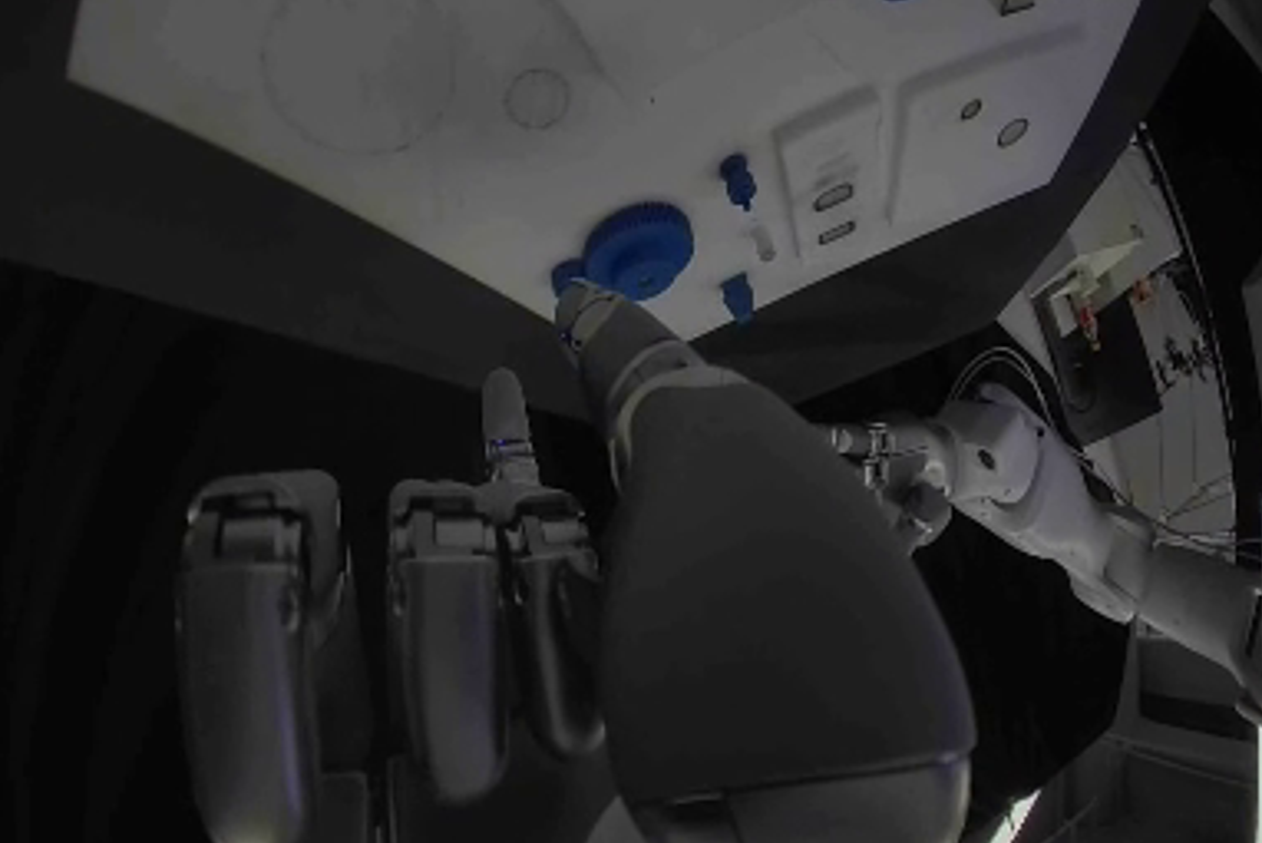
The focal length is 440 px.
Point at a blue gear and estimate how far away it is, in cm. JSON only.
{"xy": [642, 249], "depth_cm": 22.0}
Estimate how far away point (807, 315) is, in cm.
39.5
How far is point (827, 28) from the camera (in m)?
0.131
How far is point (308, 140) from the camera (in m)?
0.125
